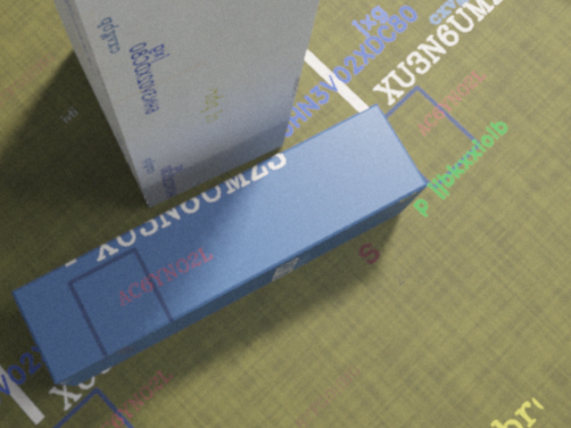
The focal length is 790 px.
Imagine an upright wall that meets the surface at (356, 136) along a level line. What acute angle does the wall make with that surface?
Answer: About 90 degrees.
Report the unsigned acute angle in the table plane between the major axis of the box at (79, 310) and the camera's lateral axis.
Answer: About 29 degrees.
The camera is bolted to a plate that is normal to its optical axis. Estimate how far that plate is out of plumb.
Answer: About 76 degrees.
